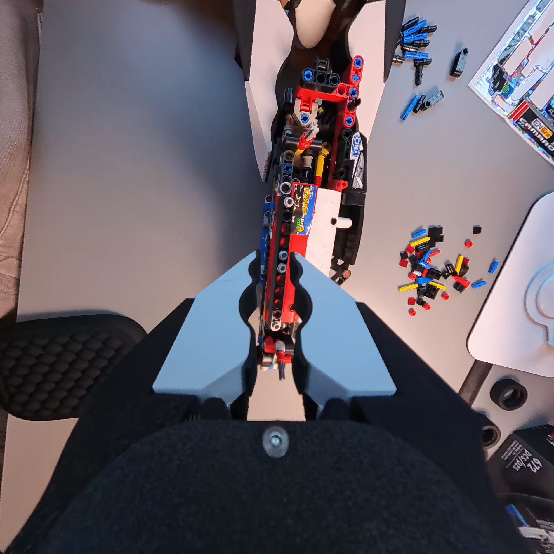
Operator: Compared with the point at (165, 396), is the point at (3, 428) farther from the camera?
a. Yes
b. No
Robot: a
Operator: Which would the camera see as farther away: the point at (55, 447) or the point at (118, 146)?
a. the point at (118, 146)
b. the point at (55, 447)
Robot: b
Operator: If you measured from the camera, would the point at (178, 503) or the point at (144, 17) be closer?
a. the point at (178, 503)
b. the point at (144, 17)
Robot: a
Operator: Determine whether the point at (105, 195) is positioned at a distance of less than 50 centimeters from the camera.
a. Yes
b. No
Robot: a
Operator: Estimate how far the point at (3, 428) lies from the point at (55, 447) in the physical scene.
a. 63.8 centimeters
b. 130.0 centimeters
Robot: b
